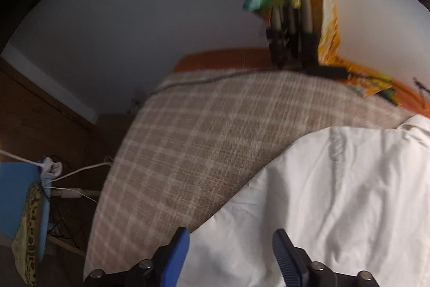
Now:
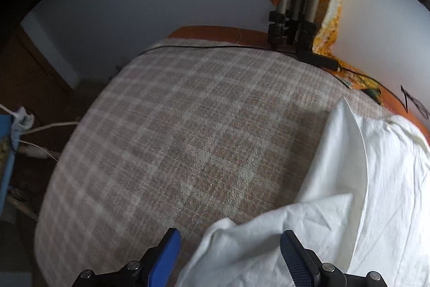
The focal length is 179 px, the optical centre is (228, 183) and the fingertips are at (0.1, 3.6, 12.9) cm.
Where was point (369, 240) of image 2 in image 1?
[392, 259]
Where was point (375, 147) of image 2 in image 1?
[395, 164]
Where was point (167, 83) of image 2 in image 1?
[184, 128]
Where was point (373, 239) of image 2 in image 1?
[395, 257]
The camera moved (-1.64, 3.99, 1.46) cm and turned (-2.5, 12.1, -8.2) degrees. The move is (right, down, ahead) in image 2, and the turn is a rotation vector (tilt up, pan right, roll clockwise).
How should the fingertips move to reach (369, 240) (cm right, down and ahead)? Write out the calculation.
In image 1: (392, 259)
Lens distortion: too large to triangulate
Depth by eye ~ 14.0 cm
Right of the camera ~ 15.2 cm
Down from the camera ~ 6.1 cm
From the fingertips = (right, down, depth) - fingertips = (15.2, 6.1, 14.0) - (0.1, 3.6, 12.9) = (15.1, 2.5, 1.1) cm
Between the fingers? no
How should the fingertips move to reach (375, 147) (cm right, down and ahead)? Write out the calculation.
In image 1: (395, 164)
Lens distortion: too large to triangulate
Depth by eye ~ 16.7 cm
Right of the camera ~ 18.8 cm
Down from the camera ~ -4.6 cm
From the fingertips = (right, down, depth) - fingertips = (18.8, -4.6, 16.7) - (0.1, 3.6, 12.9) = (18.7, -8.2, 3.8) cm
Between the fingers? no
